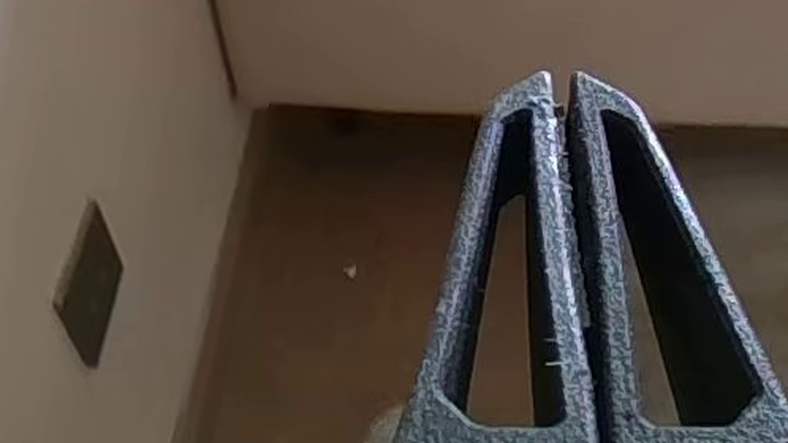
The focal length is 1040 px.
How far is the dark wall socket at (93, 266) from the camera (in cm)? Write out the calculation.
True size ≈ 8.6 cm
Edge pixels: (73, 346), (105, 220)
Size in pixels = √((105 - 73)² + (346 - 220)²) = 130 px
Depth = focal length · true size / size in pixels = 1040 · 8.6 / 130 = 68.8 cm
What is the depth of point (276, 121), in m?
1.255
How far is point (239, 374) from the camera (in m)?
1.050
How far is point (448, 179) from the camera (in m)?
1.214
